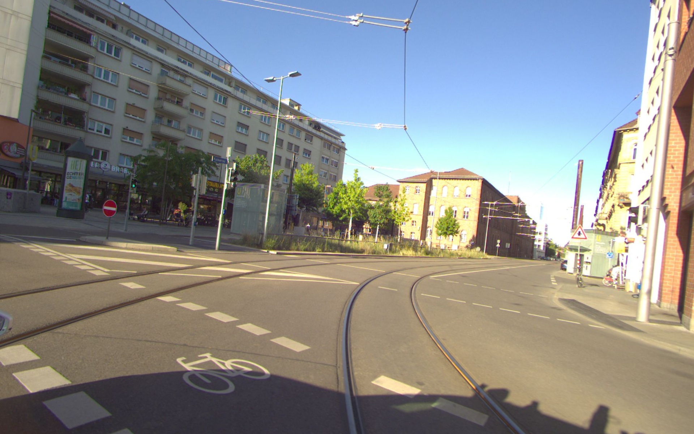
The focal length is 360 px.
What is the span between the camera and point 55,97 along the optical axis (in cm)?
3415

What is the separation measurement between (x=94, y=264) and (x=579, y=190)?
4795cm

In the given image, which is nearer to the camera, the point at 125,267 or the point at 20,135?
the point at 125,267

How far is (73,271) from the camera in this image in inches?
302

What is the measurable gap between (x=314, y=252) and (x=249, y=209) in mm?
11592

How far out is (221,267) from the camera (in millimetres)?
11220

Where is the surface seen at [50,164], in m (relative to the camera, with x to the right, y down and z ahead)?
(-28.65, -5.77, 34.32)

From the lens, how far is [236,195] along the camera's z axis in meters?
31.1

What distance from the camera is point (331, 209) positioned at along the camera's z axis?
50.7 metres

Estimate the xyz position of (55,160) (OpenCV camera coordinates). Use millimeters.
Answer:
(-28403, -6164, 34545)

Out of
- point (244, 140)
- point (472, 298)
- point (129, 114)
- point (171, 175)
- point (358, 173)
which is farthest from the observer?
point (244, 140)

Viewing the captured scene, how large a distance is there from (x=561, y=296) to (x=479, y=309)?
24.2ft

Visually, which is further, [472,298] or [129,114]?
[129,114]

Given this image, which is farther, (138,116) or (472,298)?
(138,116)

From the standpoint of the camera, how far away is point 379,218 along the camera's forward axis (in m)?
50.7

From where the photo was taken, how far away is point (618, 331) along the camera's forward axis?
347 inches

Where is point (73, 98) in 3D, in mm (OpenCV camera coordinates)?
(-27361, -12254, 35548)

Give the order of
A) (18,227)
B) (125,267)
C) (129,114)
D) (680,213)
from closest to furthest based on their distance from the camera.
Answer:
(125,267), (680,213), (18,227), (129,114)

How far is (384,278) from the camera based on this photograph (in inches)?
541

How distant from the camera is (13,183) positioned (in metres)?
32.0

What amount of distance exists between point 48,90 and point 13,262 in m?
36.1

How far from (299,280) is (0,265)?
6.55 meters

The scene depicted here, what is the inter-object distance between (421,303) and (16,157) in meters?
38.8
